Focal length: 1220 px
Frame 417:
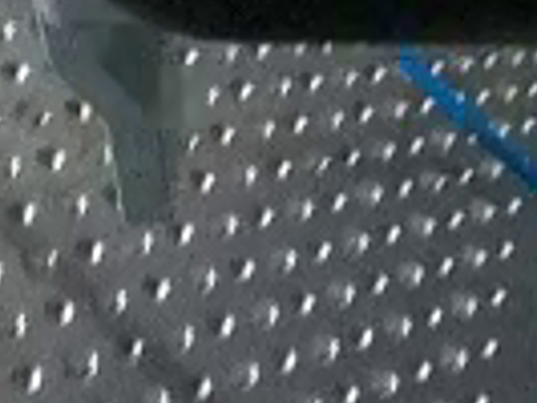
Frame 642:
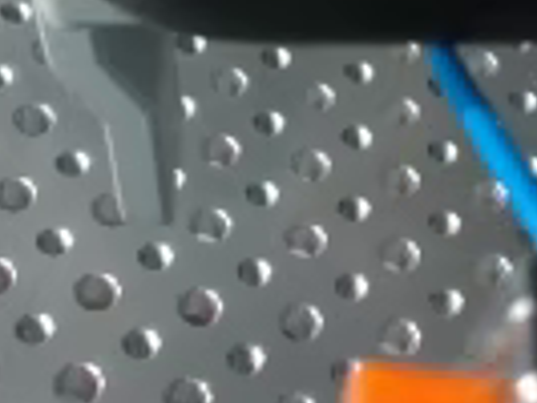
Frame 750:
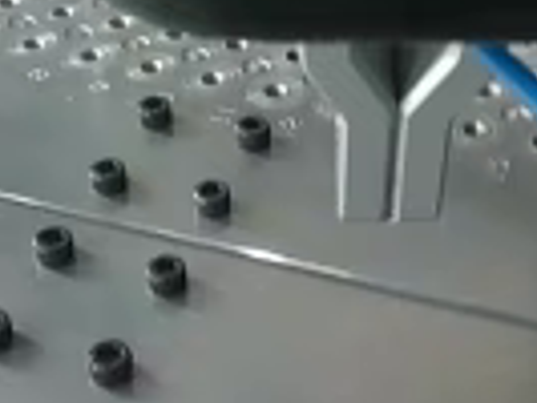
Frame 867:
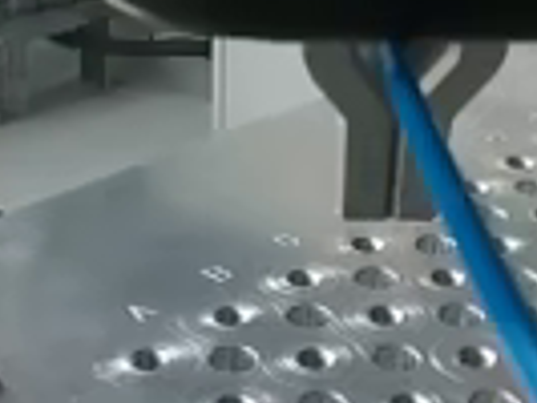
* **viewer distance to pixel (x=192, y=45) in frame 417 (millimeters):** 374
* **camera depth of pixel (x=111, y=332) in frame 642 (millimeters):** 235
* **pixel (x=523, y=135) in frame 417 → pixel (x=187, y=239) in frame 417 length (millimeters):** 149
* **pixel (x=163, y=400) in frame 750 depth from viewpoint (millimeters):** 271
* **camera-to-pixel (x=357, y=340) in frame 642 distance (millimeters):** 242
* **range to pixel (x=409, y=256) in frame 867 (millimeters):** 248
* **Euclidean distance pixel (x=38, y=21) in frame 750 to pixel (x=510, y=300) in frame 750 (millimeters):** 184
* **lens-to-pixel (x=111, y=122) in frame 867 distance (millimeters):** 2017
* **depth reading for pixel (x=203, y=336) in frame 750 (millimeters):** 286
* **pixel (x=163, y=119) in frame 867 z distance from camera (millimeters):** 2050
